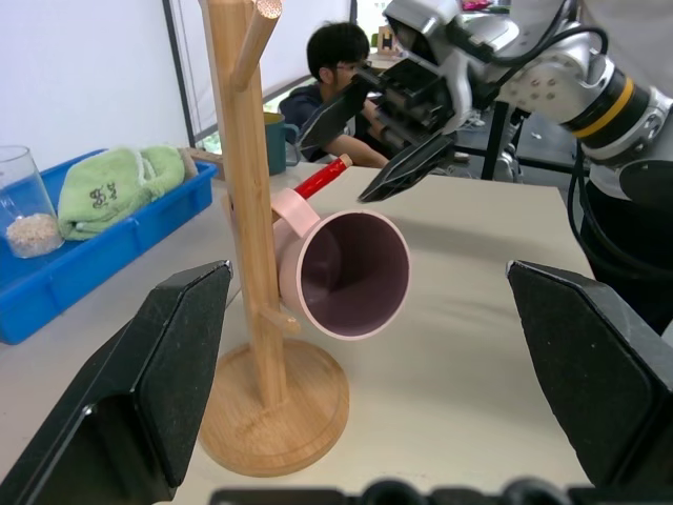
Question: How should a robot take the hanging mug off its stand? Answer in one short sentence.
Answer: Grip the mug gently and slide its handle outward along the peg until it is clear, without tipping the stand.

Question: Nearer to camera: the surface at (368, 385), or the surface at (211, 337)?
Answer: the surface at (211, 337)

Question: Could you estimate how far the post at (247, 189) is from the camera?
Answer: 219 millimetres

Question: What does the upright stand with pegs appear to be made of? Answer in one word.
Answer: Wood

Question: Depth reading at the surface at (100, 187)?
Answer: 553 millimetres

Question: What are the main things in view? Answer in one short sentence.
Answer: There is a pink mug on a peg stand, a teal mug, a blue tray holding a green cloth and a clear glass, a robot arm, and a seated person.

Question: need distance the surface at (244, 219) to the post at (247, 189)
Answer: 17 millimetres

